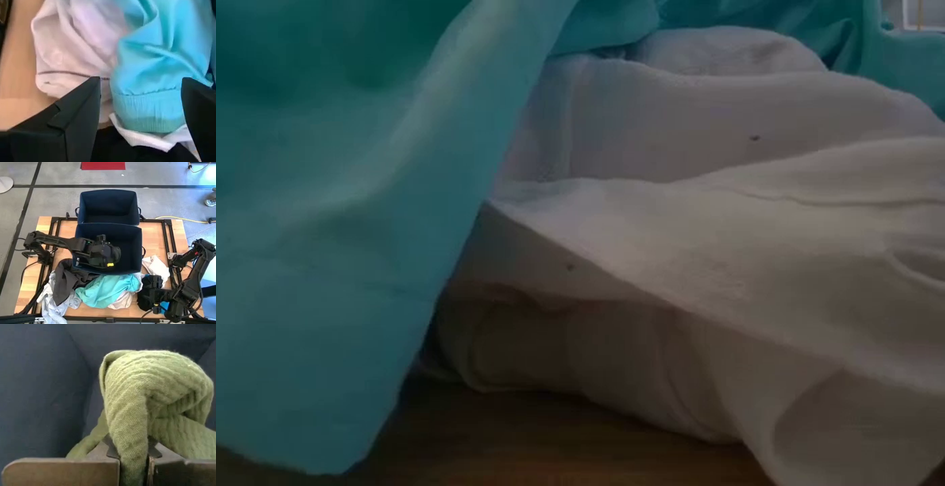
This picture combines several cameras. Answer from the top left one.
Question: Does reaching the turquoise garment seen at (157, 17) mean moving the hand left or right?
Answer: right

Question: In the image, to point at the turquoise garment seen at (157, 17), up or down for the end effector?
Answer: up

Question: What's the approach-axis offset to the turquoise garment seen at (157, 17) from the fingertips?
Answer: ~8.9cm

